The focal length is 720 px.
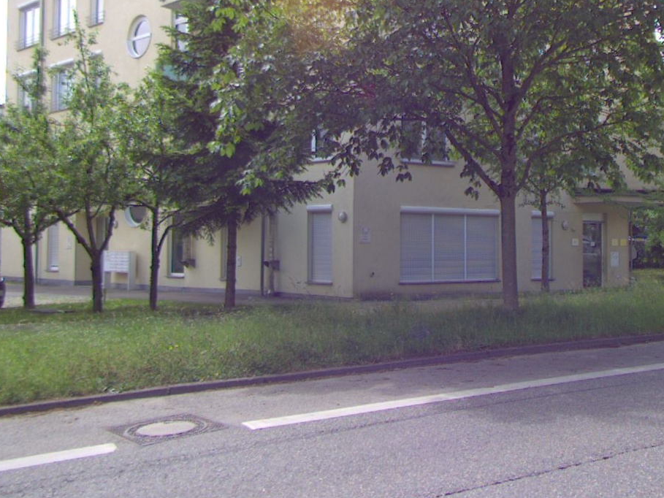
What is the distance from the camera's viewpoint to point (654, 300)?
11.9 meters

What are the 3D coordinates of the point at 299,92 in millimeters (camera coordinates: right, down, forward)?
(-427, -2068, 9836)

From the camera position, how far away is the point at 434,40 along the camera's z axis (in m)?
8.86

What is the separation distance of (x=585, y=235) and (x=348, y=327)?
55.0ft

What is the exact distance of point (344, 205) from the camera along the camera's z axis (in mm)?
19181

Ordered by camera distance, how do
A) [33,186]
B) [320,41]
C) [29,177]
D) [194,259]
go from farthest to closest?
1. [194,259]
2. [29,177]
3. [33,186]
4. [320,41]

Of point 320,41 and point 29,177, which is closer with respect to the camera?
point 320,41

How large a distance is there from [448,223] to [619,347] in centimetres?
1177

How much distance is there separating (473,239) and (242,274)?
700 cm

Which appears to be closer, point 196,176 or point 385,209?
point 196,176

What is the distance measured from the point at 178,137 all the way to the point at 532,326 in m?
8.76

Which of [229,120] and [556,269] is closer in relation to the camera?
[229,120]

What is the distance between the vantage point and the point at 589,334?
32.4 ft

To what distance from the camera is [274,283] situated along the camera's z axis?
2095 centimetres

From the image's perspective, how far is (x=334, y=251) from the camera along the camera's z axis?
19450 mm

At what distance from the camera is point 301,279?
66.6 ft

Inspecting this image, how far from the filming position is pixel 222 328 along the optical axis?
9.93m

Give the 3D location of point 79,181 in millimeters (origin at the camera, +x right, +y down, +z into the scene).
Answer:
(-4620, -1217, 13648)

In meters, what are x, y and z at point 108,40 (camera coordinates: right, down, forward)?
(-8.14, -7.37, 26.78)

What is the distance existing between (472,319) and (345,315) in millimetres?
2022

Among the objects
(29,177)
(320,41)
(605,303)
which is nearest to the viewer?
(320,41)

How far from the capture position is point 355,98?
1101 centimetres

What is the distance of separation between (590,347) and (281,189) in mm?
7772
